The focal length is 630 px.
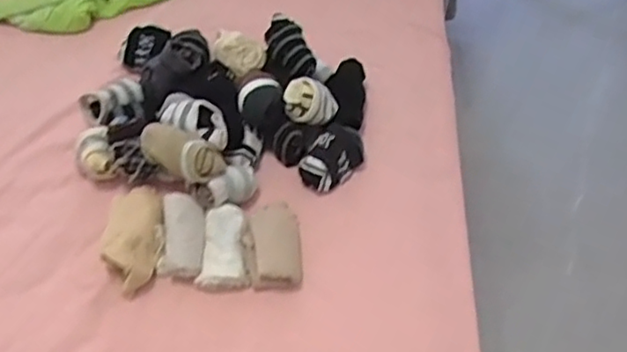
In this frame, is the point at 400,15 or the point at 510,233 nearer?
the point at 400,15

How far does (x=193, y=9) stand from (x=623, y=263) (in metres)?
1.43

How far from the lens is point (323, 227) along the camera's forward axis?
818 millimetres

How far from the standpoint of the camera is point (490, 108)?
1.90 m

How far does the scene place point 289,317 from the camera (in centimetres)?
75.1

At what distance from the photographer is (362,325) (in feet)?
2.50

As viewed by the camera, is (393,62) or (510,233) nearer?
(393,62)

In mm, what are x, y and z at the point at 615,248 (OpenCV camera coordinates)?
(863, 208, 1806)

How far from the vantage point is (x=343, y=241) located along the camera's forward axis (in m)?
0.81

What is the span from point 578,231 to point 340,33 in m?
1.13

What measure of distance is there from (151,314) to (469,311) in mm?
388

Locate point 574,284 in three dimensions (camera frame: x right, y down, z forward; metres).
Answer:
(0.762, 0.317, 1.841)

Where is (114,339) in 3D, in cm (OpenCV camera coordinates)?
(-23.7, 19.4, 75.0)

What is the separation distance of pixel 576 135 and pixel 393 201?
1.19 metres

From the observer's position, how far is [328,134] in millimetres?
832

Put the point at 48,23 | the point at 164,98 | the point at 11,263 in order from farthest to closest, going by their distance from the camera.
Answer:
the point at 48,23 > the point at 164,98 > the point at 11,263

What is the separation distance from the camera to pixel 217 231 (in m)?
0.78

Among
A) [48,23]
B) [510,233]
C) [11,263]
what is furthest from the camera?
[510,233]

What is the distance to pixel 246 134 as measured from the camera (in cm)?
85.1

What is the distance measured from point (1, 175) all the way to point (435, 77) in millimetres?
662

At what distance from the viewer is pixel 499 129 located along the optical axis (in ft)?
6.23

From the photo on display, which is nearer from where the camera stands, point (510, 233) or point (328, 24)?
point (328, 24)

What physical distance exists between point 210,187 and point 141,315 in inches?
6.92
